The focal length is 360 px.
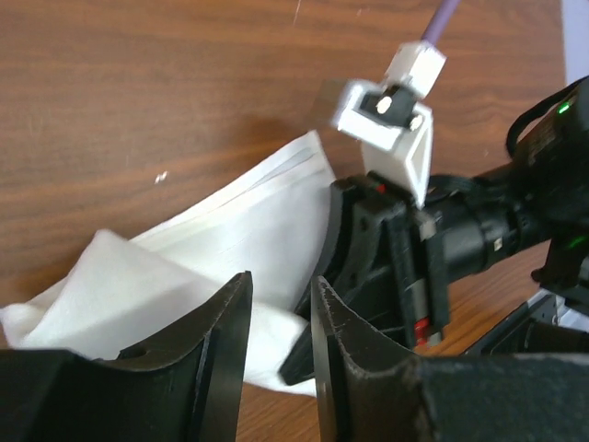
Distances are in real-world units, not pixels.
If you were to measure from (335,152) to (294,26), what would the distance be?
9.2 cm

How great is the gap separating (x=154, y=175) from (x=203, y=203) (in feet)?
0.10

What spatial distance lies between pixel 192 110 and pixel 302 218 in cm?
10.0

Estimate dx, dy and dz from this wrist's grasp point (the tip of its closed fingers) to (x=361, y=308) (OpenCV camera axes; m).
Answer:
(0.043, 0.023, 0.055)

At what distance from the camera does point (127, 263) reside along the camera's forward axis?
168 mm

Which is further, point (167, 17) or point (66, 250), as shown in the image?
point (167, 17)

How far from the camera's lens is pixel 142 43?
0.621 feet

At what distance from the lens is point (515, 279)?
46.4 cm

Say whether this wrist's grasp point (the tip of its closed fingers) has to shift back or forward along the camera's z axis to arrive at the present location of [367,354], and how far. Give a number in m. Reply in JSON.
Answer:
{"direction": "back", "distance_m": 0.077}

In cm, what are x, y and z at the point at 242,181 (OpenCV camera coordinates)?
(-3.6, -2.6, 22.5)

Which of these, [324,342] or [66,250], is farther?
[66,250]

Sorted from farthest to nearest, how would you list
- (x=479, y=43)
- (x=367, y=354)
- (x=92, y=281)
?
(x=479, y=43)
(x=92, y=281)
(x=367, y=354)

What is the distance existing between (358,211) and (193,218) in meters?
0.09

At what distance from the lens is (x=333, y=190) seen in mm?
219

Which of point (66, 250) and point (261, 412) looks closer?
point (66, 250)

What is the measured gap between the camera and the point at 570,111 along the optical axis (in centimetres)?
15.7

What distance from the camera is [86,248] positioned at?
163 millimetres

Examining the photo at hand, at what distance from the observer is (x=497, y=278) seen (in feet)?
1.42

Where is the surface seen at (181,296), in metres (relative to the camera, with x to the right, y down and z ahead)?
(-0.060, 0.036, 0.180)

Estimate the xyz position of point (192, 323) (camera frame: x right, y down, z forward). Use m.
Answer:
(-0.027, 0.025, 0.091)

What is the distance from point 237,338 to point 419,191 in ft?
0.39

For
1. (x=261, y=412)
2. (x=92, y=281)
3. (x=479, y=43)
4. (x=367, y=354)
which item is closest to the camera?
(x=367, y=354)

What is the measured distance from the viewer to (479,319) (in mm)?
407

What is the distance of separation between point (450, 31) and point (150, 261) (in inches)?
14.35

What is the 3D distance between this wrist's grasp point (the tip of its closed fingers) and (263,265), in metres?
0.09

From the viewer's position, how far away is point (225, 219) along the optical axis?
21.9cm

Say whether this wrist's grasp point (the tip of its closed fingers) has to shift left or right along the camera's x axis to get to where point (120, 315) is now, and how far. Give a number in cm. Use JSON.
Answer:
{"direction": "left", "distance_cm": 7.4}
